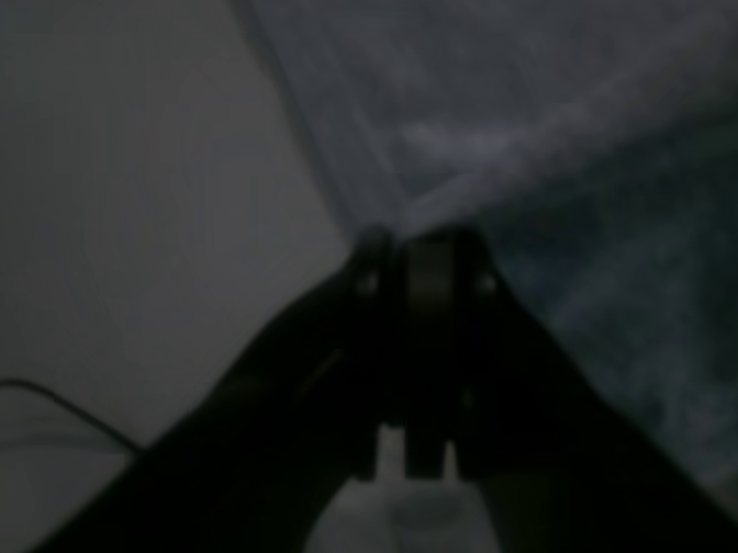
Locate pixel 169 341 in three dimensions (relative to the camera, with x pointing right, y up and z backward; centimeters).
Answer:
(-7.4, -2.5, -22.9)

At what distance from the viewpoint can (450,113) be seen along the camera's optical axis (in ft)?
0.616

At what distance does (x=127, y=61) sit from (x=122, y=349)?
0.403 feet

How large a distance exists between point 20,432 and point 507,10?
24.9 cm

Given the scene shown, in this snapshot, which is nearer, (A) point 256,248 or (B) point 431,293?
(B) point 431,293

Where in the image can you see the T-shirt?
(690, 56)

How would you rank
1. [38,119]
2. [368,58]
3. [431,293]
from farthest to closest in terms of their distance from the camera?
[38,119] > [368,58] > [431,293]

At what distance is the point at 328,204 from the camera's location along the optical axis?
205mm

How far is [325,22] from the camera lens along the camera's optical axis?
0.710ft

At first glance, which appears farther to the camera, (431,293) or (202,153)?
(202,153)

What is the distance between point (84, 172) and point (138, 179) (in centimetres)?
3.3

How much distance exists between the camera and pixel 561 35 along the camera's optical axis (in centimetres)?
17.5

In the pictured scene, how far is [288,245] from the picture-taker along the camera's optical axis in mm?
210

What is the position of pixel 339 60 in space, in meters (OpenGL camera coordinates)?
(-0.009, 0.075, -0.210)

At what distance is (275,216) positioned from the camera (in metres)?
0.215

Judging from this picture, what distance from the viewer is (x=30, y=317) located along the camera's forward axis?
267mm

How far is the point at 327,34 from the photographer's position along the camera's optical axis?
0.215m

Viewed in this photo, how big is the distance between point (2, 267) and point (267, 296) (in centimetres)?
14.8
